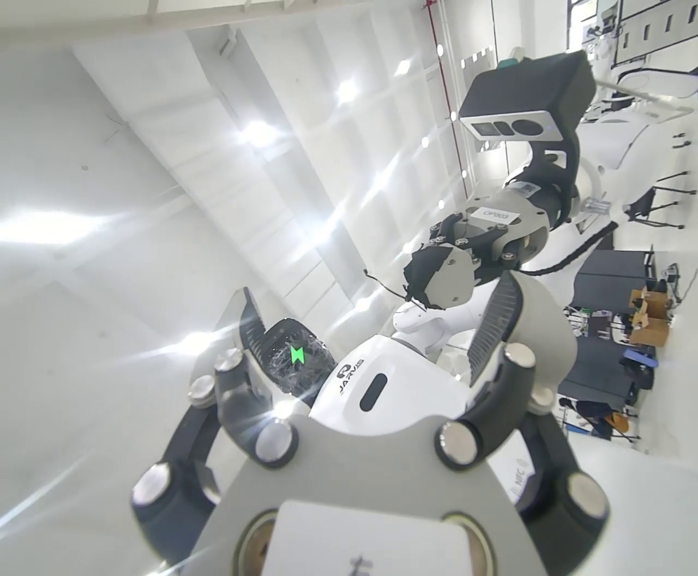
- camera range to the point at (479,64): 6.61 m.
- Euclidean distance the point at (585,401) to the point at (464,247): 5.91 m.
- the point at (302,168) depth from viewpoint: 4.86 m.
